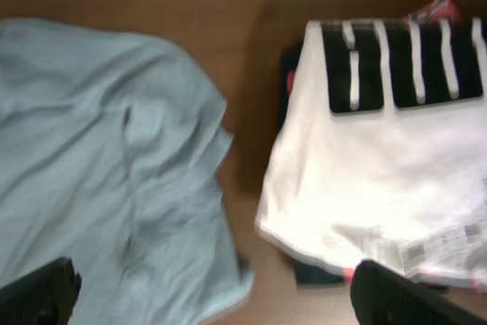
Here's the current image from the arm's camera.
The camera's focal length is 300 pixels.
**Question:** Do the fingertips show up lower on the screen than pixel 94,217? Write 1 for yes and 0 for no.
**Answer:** 1

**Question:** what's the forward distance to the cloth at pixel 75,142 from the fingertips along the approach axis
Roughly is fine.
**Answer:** approximately 0.25 m

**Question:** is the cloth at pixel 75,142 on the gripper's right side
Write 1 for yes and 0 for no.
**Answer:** 0

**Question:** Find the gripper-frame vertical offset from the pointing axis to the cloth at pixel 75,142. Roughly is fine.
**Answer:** 0.05 m down

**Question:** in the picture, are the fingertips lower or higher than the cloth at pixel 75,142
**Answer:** lower

